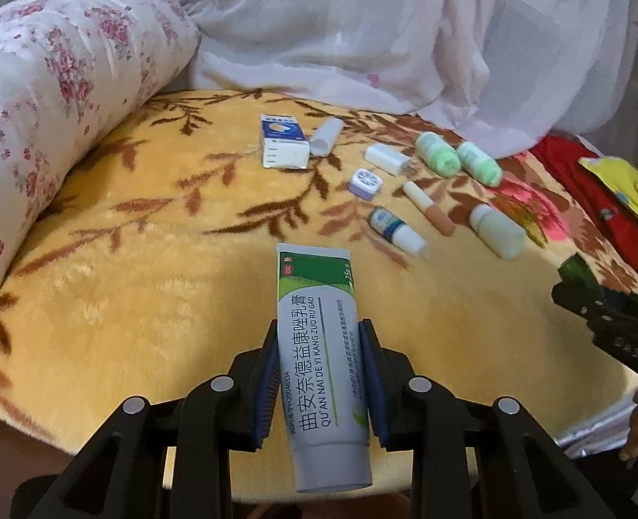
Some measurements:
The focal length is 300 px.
1. Which of these is closer to the viewer: pixel (x=437, y=165) or pixel (x=364, y=56)?
pixel (x=437, y=165)
2. Given pixel (x=512, y=105) and pixel (x=321, y=307), return the one farther from the camera.
pixel (x=512, y=105)
3. does the camera sit more than 0.5 metres from pixel (x=94, y=205)
Yes or no?
no
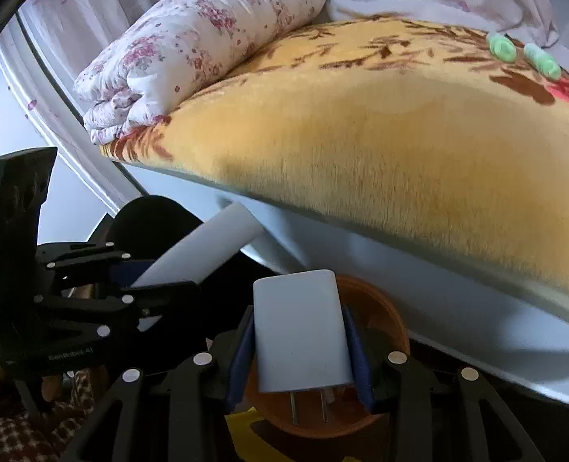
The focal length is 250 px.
4. Which of these is closer to the viewer: pixel (x=486, y=338) or pixel (x=415, y=98)?
pixel (x=415, y=98)
5. Given pixel (x=375, y=257) and pixel (x=416, y=368), return the one farther from the camera.
pixel (x=375, y=257)
6. does the camera sit more than 0.21 metres from pixel (x=422, y=192)
Yes or no?
no
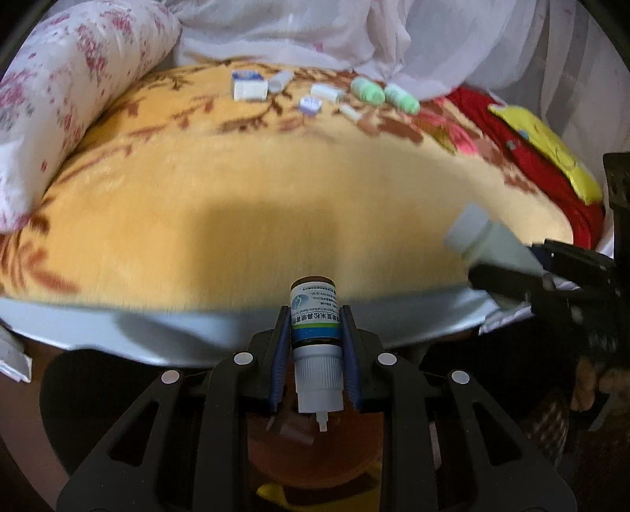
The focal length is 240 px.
7. Which of these is closer to the viewer: pixel (x=334, y=336) or pixel (x=293, y=258)?
pixel (x=334, y=336)
8. Given pixel (x=432, y=167) and pixel (x=505, y=148), return the one farther from the camera.
pixel (x=505, y=148)
9. does the camera sit more than 0.1 metres from pixel (x=259, y=138)
Yes or no?
yes
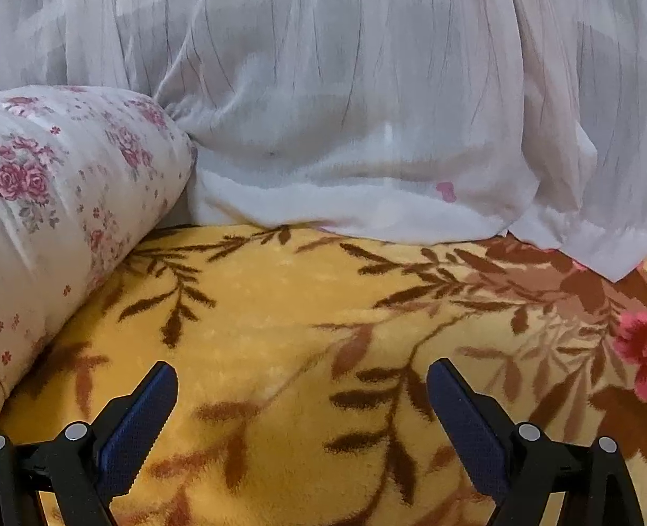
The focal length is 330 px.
10. Which of these is closer to the viewer: pixel (x=253, y=22) or pixel (x=117, y=161)?
pixel (x=117, y=161)
11. Given pixel (x=544, y=372) and pixel (x=187, y=61), return the one farther from the camera.
pixel (x=187, y=61)
12. does the camera sit more than 0.5 metres from pixel (x=396, y=82)
Yes or no?
no
